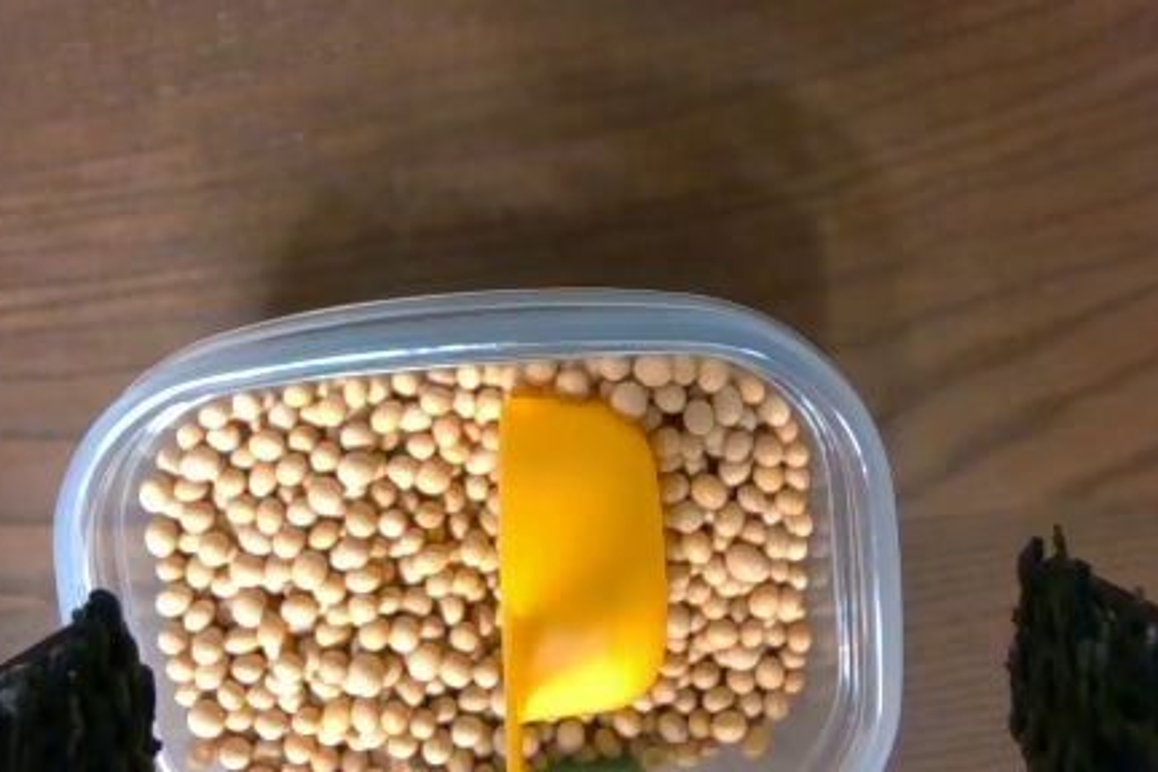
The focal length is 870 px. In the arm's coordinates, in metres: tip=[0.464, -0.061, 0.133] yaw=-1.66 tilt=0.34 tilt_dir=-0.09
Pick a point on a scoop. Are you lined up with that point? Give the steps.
Scoop: pixel (580, 499)
Spot straight below the gripper: (553, 502)
Error right in the image ≈ 0.005 m
Error up in the image ≈ 0.000 m
Image right, in the arm's axes = (cos(yaw), sin(yaw)) = (cos(-1.66), sin(-1.66)) = (-0.089, -0.996)
Image up, in the arm's axes = (-sin(yaw), cos(yaw)) = (0.996, -0.089)
Move = error right · image right + error up · image up = 0.005 · (-0.089, -0.996) + 0.000 · (0.996, -0.089) = (0.000, -0.005) m
Goal = tip + move = (0.464, -0.061) + (0.000, -0.005) = (0.464, -0.066) m
Length of the move = √(0.000² + (-0.005)²) = 0.005 m
Lined up (within 0.02 m)? 0.005 < 0.02, so yes
